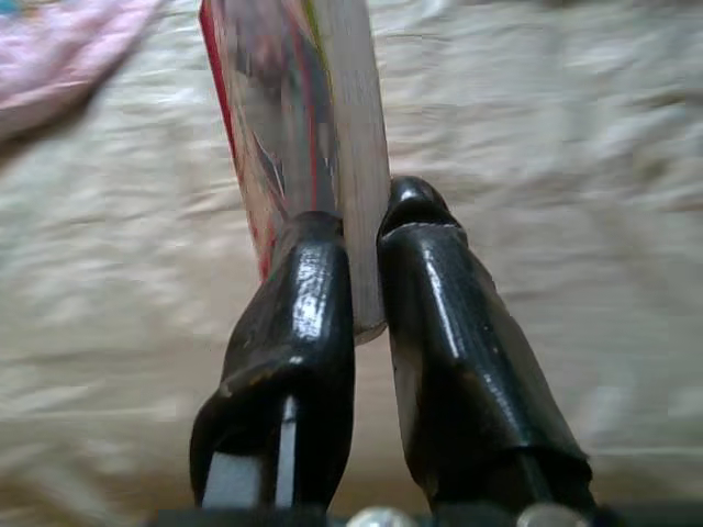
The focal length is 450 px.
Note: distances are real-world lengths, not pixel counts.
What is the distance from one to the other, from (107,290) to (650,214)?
0.459 m

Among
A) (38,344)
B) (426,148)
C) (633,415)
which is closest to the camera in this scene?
(633,415)

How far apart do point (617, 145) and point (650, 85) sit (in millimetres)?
106

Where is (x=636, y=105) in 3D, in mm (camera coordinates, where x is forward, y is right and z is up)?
(430, 287, 152)

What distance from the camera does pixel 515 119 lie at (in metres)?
0.438

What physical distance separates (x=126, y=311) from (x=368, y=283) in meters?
0.336

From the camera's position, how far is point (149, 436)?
308 mm

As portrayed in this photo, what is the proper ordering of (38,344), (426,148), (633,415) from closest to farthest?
(633,415), (38,344), (426,148)

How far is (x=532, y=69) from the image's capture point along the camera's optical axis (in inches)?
18.81

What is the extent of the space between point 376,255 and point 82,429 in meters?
0.329

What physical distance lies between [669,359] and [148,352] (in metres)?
0.377

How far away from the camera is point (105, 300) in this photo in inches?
14.30

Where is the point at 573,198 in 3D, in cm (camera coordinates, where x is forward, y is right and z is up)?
(37.7, 19.6, 5.3)

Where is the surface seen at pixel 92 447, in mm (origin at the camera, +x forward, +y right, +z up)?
(309, -179, -132)

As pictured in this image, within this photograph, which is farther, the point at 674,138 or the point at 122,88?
the point at 122,88

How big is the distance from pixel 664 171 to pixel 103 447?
0.501 m

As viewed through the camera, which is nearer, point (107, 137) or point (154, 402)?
point (154, 402)

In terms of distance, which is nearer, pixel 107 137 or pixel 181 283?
pixel 181 283

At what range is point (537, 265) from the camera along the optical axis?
35.0cm

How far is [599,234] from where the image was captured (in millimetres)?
358

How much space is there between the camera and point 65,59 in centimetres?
50.9

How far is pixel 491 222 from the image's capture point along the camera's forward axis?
37.5 cm

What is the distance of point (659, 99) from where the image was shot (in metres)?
0.433
